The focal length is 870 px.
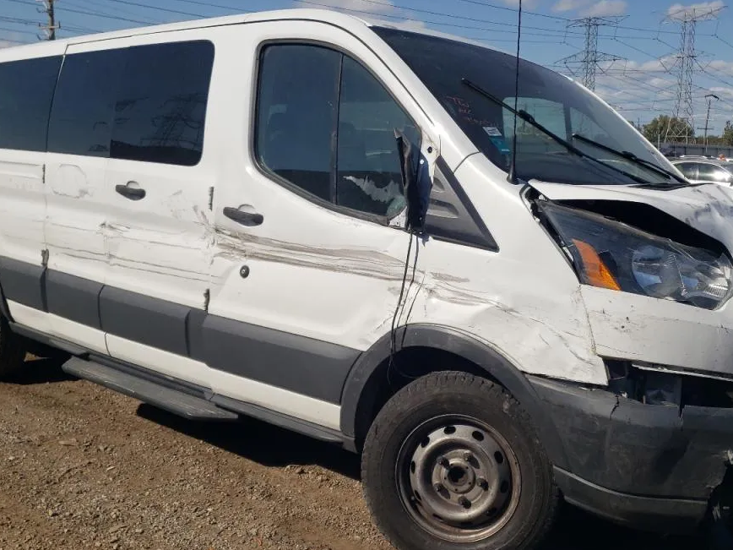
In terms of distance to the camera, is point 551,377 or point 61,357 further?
point 61,357

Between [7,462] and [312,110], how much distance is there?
2.60m

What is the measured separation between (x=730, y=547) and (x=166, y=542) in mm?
2364

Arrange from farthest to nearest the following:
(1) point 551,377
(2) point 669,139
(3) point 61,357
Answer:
(2) point 669,139 → (3) point 61,357 → (1) point 551,377

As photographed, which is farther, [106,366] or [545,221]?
[106,366]

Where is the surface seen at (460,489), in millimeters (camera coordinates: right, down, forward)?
(388, 883, 3551)

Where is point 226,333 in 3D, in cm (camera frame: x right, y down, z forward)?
(-69, 29, 431)

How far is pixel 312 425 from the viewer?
409 cm

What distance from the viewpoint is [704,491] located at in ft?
10.1

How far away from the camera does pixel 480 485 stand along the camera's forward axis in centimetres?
351

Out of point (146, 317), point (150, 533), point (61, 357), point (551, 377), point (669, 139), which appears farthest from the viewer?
point (669, 139)

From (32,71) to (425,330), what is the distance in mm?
3817

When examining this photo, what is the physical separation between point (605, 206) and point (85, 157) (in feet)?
10.8

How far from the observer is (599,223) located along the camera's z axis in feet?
10.6

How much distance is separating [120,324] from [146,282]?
35cm

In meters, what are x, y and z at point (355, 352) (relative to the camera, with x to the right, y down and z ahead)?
(-0.05, 0.34, 3.80)

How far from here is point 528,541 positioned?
3379 millimetres

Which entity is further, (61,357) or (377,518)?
(61,357)

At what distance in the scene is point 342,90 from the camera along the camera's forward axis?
3.98 meters

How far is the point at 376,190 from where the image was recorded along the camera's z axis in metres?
3.79

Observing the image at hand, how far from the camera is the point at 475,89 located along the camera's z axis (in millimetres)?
3974

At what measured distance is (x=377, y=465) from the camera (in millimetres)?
3698

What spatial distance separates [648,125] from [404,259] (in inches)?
2348
